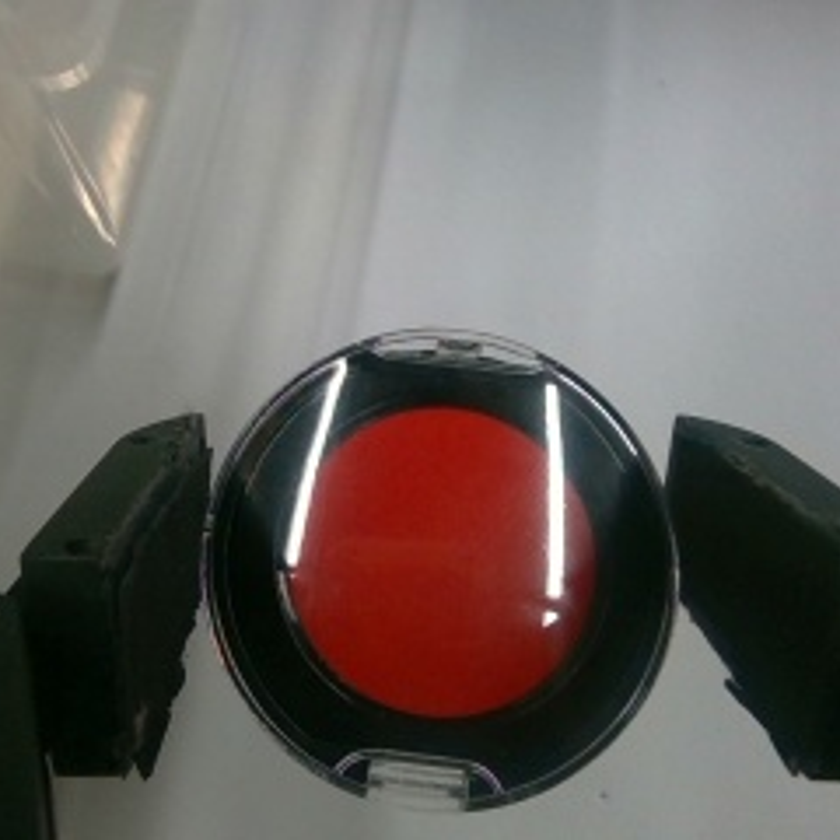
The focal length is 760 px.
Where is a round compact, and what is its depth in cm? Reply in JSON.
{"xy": [439, 547], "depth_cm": 8.6}
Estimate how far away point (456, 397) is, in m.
0.09
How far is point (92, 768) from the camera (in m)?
0.07
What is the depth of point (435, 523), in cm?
8.7
